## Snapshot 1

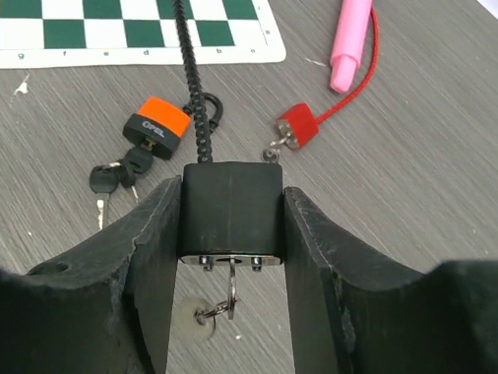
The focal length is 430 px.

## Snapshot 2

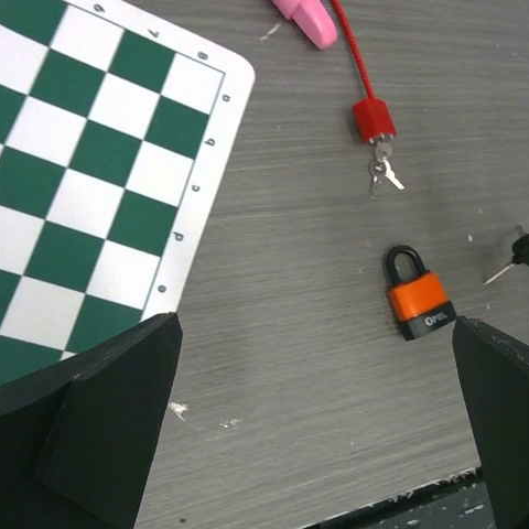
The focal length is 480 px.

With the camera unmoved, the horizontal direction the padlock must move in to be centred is left.
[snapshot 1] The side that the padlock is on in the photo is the left.
